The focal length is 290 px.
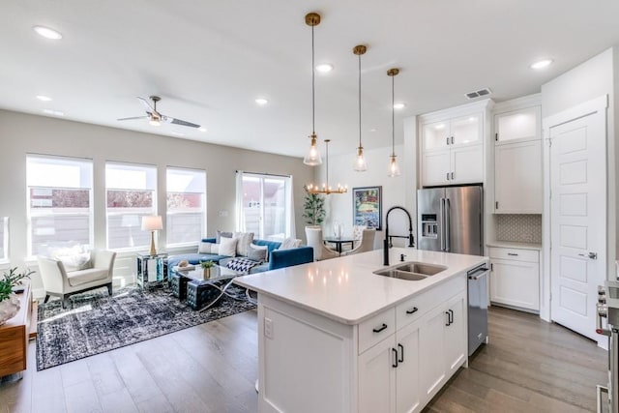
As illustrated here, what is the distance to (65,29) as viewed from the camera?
2.34 meters

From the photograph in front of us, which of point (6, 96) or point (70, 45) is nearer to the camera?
point (70, 45)

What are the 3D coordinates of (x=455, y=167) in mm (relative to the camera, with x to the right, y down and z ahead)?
(2172, -577, 4289)

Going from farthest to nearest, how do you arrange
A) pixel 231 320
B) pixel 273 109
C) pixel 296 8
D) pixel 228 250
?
pixel 228 250 → pixel 273 109 → pixel 231 320 → pixel 296 8

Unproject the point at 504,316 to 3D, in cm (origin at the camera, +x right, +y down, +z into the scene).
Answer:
(253, 143, 374)

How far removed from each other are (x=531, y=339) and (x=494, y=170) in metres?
2.24

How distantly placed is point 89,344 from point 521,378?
411 centimetres

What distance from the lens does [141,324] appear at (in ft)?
11.6

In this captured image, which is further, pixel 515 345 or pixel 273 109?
pixel 273 109

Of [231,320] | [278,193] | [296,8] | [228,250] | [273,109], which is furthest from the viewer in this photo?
[278,193]

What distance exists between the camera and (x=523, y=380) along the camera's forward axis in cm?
236

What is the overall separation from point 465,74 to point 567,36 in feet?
2.85

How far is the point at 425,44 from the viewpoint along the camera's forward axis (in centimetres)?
259

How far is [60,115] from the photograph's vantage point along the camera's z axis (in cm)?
452

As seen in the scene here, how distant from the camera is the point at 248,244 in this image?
5754 mm

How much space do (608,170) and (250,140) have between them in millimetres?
5559

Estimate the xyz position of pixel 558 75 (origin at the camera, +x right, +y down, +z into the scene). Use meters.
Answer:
(2.86, -1.50, 3.30)

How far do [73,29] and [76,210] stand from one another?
11.8 feet

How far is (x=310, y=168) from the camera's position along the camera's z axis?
28.5 feet

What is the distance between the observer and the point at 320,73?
3.15m

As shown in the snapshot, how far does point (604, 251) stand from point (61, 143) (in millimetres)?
7367

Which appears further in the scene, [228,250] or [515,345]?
[228,250]

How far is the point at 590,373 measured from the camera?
7.96 feet
